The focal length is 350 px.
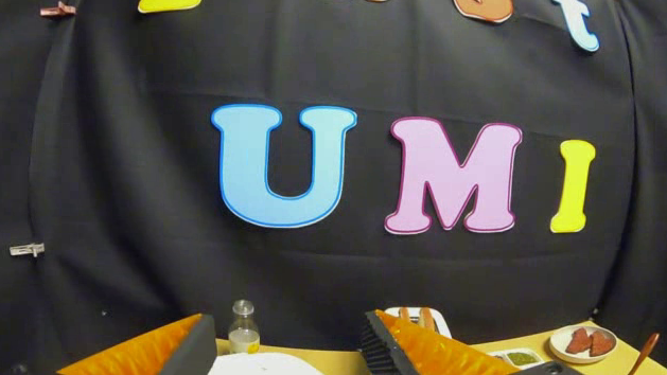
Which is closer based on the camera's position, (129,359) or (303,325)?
(129,359)

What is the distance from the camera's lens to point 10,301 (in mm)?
520

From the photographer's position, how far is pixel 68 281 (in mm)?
688

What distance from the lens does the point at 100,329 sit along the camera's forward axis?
28.22 inches

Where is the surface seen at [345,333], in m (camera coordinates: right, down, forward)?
(0.042, 0.426, 0.804)

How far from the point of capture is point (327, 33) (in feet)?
2.46

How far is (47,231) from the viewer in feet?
2.17

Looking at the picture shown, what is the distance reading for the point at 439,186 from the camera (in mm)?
791

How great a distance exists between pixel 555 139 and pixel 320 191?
684mm

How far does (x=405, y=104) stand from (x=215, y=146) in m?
0.46

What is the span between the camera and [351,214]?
2.570 feet

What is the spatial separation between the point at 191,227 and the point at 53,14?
798 mm

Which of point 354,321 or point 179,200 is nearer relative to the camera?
point 179,200

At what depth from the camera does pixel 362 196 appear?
0.78 meters

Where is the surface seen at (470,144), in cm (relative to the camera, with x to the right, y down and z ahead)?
(34.2, -11.2, 78.9)

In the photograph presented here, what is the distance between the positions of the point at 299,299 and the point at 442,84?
69.0cm

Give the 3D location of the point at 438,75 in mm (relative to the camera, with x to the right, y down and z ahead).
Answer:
(271, -308, 780)

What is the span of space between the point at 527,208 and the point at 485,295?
0.28 metres

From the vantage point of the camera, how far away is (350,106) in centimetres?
76.8

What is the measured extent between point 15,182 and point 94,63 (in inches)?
16.54

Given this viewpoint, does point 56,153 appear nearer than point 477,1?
Yes
